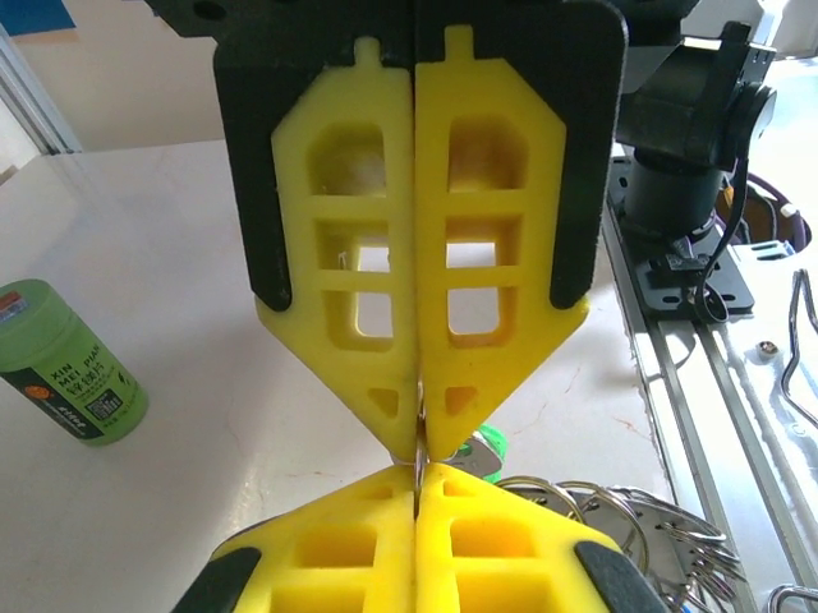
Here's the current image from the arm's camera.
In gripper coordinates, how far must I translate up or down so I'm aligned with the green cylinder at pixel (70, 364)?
3.3 inches down

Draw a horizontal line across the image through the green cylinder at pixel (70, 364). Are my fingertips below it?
yes

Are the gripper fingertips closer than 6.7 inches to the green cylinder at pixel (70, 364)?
no

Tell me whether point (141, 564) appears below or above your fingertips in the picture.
below

